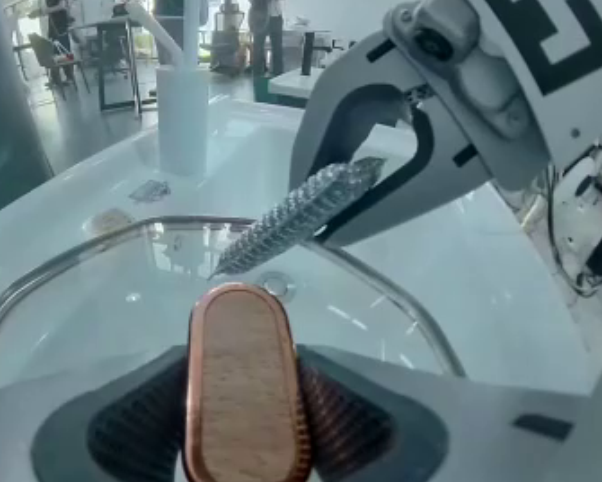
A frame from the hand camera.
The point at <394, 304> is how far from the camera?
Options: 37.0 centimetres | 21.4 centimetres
21.4 centimetres

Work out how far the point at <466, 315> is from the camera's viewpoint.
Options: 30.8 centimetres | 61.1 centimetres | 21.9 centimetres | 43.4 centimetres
21.9 centimetres

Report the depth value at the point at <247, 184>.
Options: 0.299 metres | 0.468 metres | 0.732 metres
0.299 metres

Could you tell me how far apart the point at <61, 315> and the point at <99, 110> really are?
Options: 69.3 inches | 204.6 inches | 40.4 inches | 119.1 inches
119.1 inches

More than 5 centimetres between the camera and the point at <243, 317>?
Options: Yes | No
Yes

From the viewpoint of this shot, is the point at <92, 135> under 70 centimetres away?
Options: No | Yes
No

